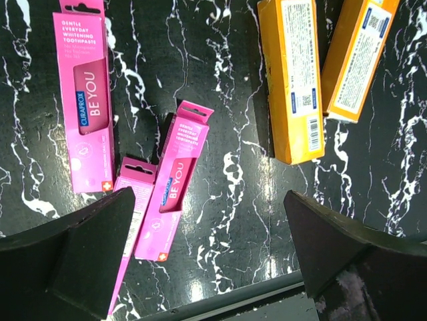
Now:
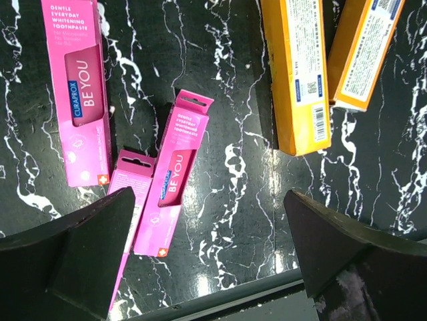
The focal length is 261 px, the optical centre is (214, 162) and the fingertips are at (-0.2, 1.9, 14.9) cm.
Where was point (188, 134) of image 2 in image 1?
[189, 143]
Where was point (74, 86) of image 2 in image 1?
[81, 96]
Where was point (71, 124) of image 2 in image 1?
[78, 133]
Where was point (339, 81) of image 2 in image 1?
[332, 95]
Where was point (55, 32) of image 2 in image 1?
[65, 45]
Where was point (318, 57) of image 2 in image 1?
[313, 71]
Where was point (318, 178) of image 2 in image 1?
[312, 186]
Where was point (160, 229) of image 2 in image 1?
[161, 234]
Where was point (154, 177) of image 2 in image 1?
[156, 184]
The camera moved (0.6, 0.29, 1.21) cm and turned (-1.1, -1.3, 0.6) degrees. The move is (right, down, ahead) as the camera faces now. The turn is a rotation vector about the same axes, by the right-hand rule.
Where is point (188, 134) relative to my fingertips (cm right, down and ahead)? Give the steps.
In image 1: (189, 143)
Lens distortion: small
Corrected for the turn = (189, 143) rotated by (1.1, 1.3, -0.6) degrees = (195, 138)
Shift in x = 195 - 188 = 7 px, too small to triangulate
Estimated depth ≈ 26.2 cm
Right of the camera = (x - centre x) × depth / focal length = (188 - 214) × 26.2 / 261 = -2.6 cm
Down from the camera = (y - centre y) × depth / focal length = (134 - 162) × 26.2 / 261 = -2.8 cm
Offset = (right, down, depth) - fingertips = (-2.6, -2.8, 26.2) - (-0.2, 1.9, 14.9) = (-2.4, -4.7, 11.3) cm
Is that point where the fingertips would close? no
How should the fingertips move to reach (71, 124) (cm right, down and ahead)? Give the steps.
In image 1: (78, 133)
Lens distortion: small
Corrected for the turn = (78, 133) rotated by (1.1, 1.3, -0.6) degrees = (85, 130)
Shift in x = 85 - 71 = 14 px
Pixels from centre = 85 - 214 = -129 px
Depth = (focal length × move right - pixels from centre × move ahead) / shift = (261 × 0.6 - (-129) × 1.21) / 14 = (156.6 - (-156.09)) / 14 = 312.69 / 14 = 22.3 cm
Right of the camera = (x - centre x) × depth / focal length = (71 - 214) × 22.3 / 261 = -12.2 cm
Down from the camera = (y - centre y) × depth / focal length = (124 - 162) × 22.3 / 261 = -3.2 cm
Offset = (right, down, depth) - fingertips = (-12.2, -3.2, 22.3) - (-0.2, 1.9, 14.9) = (-12.0, -5.1, 7.4) cm
Is that point where the fingertips would close? no
